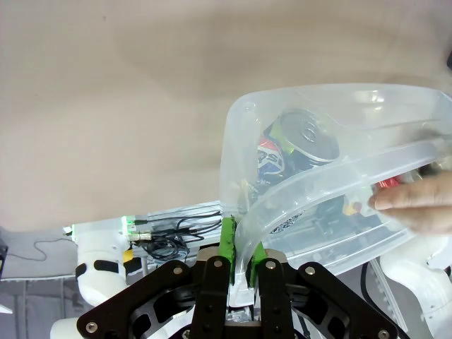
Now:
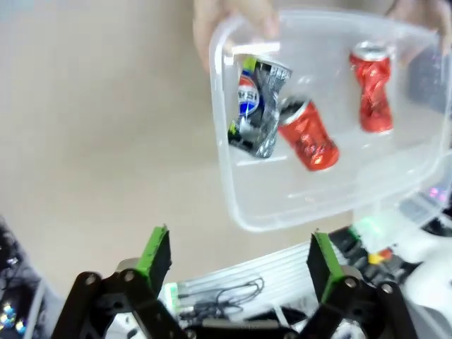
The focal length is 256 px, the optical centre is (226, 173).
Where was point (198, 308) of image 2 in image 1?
[155, 234]
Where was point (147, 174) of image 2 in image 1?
[111, 73]
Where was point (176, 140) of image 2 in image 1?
[163, 28]
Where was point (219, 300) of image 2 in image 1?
[180, 227]
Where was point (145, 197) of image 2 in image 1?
[105, 107]
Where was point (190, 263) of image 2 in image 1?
[155, 194]
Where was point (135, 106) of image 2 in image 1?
out of view
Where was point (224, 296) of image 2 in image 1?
[186, 223]
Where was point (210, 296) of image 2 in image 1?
[171, 222]
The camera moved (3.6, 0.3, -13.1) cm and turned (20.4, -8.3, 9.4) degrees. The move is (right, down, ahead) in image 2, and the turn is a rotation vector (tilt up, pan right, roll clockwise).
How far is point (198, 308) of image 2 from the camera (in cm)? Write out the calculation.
Match in image 1: (155, 234)
Lens distortion: too large to triangulate
Estimated depth ≈ 76.9 cm
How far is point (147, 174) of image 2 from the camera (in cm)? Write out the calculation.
Match in image 1: (111, 73)
Lens distortion: too large to triangulate
Estimated depth ≈ 40.7 cm
